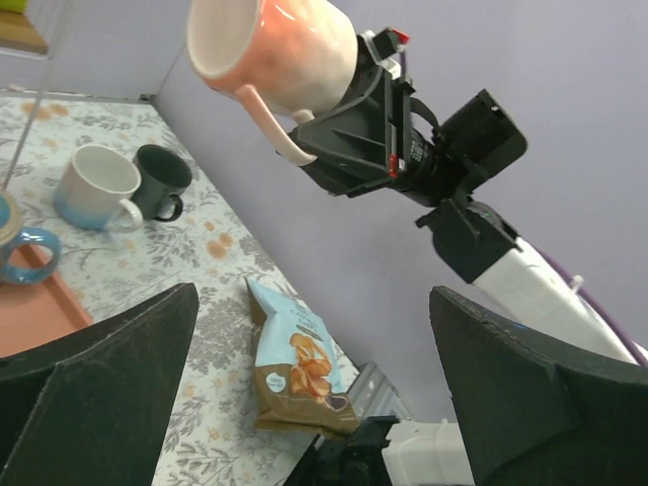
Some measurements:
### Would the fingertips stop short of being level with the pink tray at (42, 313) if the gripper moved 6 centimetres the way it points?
Yes.

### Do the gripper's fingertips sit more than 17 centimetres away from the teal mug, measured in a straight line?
Yes.

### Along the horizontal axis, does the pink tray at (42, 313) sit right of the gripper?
No.

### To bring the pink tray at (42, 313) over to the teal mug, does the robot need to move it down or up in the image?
Up.

